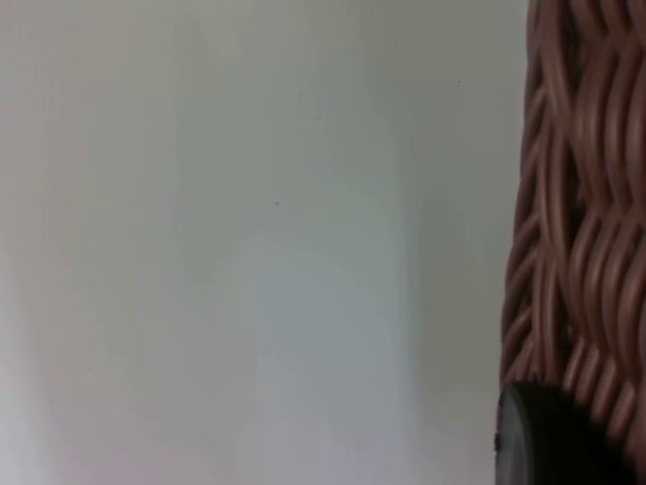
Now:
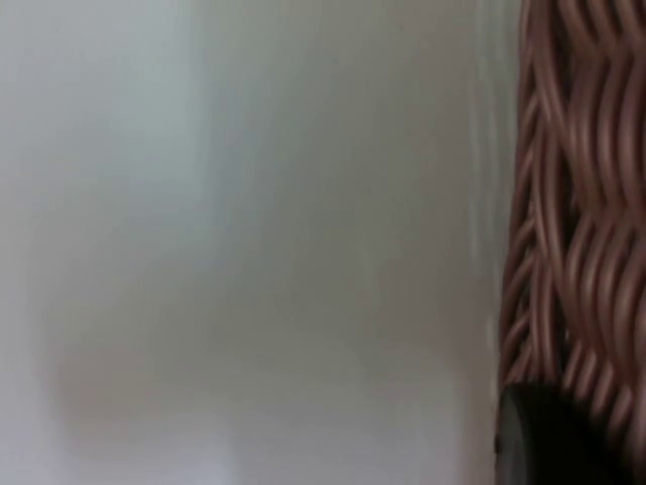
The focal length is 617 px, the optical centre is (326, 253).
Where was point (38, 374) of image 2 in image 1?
out of view
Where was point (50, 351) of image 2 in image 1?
out of view
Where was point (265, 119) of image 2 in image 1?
out of view
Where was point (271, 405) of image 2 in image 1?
out of view
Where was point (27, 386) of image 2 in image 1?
out of view
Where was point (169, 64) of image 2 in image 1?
out of view
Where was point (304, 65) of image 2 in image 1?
out of view
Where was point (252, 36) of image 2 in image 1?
out of view
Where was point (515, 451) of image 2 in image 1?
on the gripper
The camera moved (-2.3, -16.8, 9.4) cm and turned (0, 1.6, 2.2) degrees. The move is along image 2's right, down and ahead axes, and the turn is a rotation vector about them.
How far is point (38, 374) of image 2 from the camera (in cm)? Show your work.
Match in image 1: out of view, so can't triangulate
Depth by eye ≈ 10.7 cm
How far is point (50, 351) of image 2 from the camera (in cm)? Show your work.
Match in image 1: out of view, so can't triangulate
Depth by eye ≈ 10.7 cm
